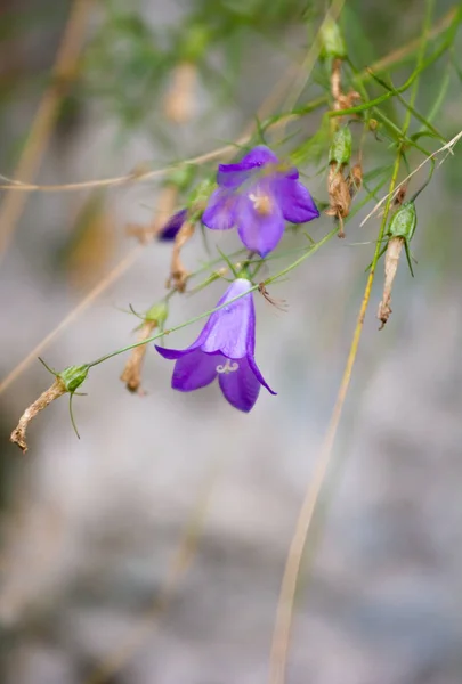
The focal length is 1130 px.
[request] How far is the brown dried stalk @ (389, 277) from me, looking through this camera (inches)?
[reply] Around 6.9 in.
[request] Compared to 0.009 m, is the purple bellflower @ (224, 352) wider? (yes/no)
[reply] yes
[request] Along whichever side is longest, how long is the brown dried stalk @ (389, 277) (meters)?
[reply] I'd say 0.015 m.
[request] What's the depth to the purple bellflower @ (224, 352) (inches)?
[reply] The purple bellflower @ (224, 352) sits about 7.5 in away.
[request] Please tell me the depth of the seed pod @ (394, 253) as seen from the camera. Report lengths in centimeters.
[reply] Around 18.1 cm.
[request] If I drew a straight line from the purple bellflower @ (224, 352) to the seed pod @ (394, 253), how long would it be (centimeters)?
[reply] Straight line: 3.3 cm.
